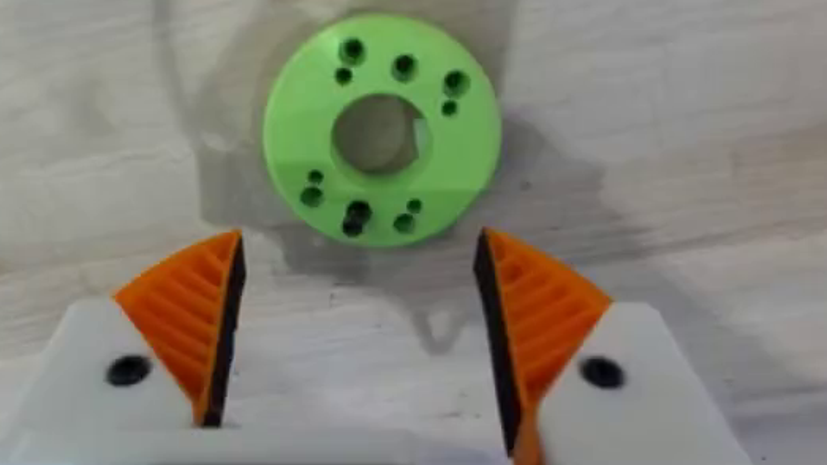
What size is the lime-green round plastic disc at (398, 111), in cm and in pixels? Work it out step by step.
Actual size ≈ 8.7 cm
Opposite edges: (297, 213), (463, 48)
Apparent size = √((463 − 297)² + (213 − 48)²) = 234 px
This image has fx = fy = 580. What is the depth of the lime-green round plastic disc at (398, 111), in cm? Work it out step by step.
Depth = focal length × actual size ÷ apparent size = 580 × 8.7 ÷ 234 = 21.6 cm
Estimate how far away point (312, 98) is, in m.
0.209
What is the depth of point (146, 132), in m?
0.239
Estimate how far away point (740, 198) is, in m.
0.239
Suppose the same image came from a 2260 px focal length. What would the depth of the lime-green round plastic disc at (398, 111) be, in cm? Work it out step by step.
Depth = focal length × actual size ÷ apparent size = 2260 × 8.7 ÷ 234 = 84.0 cm
